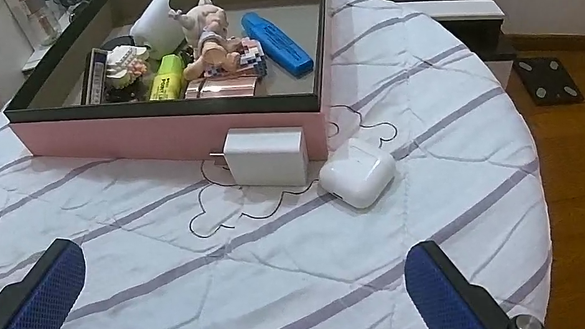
[request] How broad is the small white rounded earbud case at pixel (358, 171)?
[reply] Somewhere near 0.041 meters.
